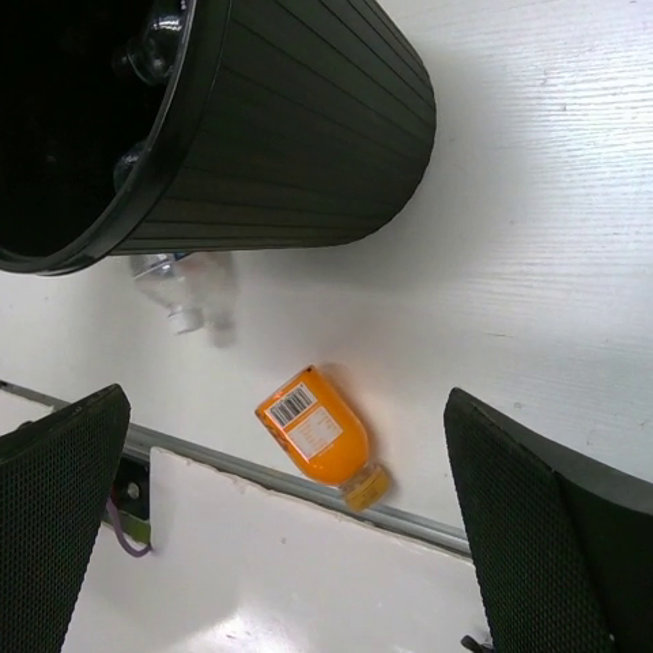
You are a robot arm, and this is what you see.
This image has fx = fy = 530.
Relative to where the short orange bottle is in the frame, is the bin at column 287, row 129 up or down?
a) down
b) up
b

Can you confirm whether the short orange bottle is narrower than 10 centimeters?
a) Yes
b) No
a

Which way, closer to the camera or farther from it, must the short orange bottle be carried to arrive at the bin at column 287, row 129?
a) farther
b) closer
b

